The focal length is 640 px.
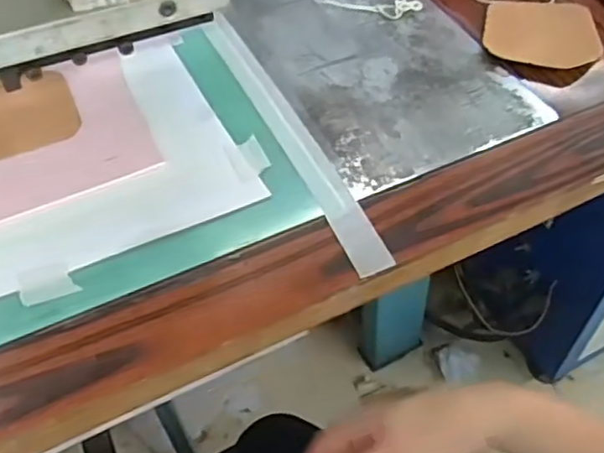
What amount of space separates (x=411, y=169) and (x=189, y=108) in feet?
0.555

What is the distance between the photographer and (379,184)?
0.429 m

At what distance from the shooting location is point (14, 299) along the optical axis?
38.5cm

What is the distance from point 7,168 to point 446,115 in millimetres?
306

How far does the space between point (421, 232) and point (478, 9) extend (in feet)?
0.795

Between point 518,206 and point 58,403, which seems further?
point 518,206

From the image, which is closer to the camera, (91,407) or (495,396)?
(91,407)

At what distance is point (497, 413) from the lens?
1.333ft

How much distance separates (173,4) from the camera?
396 millimetres

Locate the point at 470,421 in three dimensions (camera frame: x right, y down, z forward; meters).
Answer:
(0.110, 0.126, 0.412)

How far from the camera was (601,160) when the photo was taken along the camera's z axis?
0.444 m

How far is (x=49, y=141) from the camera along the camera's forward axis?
465 millimetres

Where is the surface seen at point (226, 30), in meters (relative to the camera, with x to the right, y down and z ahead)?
(-0.061, -0.163, 0.536)

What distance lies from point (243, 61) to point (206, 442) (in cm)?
76.4

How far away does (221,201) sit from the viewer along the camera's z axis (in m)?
0.425

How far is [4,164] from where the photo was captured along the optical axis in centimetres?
45.1

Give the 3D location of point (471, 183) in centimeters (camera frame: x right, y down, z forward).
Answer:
(11.5, -3.0, 42.8)

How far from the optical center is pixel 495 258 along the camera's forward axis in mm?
977

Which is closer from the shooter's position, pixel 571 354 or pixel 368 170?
pixel 368 170

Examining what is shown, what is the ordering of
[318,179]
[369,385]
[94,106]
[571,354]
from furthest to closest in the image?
[369,385] > [571,354] > [94,106] > [318,179]

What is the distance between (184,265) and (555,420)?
0.246 meters

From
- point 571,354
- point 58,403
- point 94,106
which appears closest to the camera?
point 58,403

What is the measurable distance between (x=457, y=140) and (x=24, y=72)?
0.289 m
